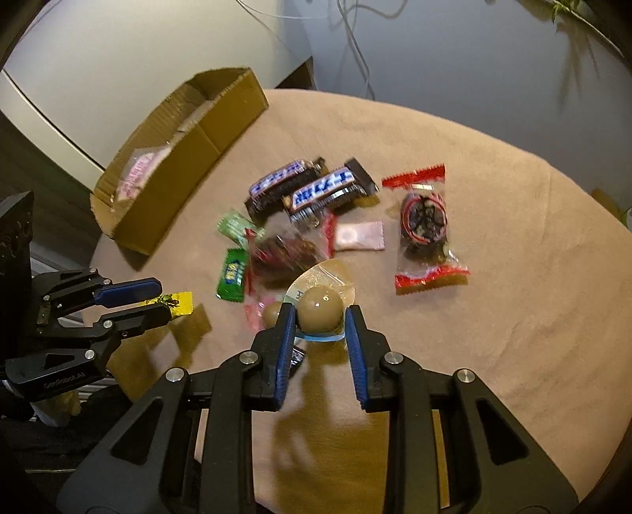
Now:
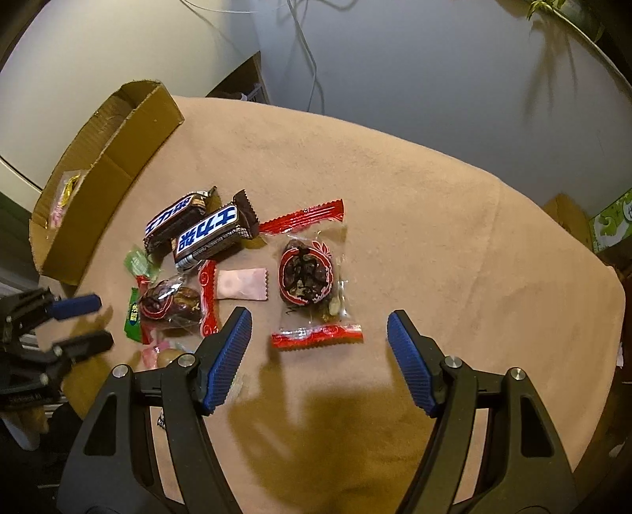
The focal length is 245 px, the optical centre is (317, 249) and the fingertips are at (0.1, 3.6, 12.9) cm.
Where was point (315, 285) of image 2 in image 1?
[435, 227]
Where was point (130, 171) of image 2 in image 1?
[219, 145]
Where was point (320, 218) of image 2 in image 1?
[428, 178]
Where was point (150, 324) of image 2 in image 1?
[261, 275]
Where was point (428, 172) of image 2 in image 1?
[496, 153]
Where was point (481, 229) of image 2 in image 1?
[541, 197]
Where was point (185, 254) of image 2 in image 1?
[303, 207]
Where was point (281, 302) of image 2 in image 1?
[397, 248]
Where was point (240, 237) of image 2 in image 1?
[357, 195]
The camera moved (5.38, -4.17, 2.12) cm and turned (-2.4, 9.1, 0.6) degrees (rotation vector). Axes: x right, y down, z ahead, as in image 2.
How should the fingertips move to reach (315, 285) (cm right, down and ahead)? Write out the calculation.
Same point in image 1: (435, 227)
Lens distortion: too large to triangulate
Estimated depth ~ 13.4 cm
Right of the camera = (x - centre x) * depth / focal length = (315 - 317) * 13.4 / 245 = -0.1 cm
Down from the camera = (y - centre y) * depth / focal length = (285 - 249) * 13.4 / 245 = 2.0 cm
Offset = (right, down, depth) - fingertips = (-0.1, 2.0, 13.4) - (0.1, 3.6, 12.9) = (-0.2, -1.6, 0.5) cm
Between the fingers? maybe
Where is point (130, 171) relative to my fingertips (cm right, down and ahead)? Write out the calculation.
Same point in image 1: (219, 145)
Lens distortion: too large to triangulate
Estimated depth ~ 19.8 cm
Right of the camera ~ -20.3 cm
Down from the camera ~ -8.6 cm
Offset = (right, down, depth) - fingertips = (-20.3, -8.6, 19.8) - (0.1, 3.6, 12.9) = (-20.4, -12.2, 6.9) cm
Between the fingers? no
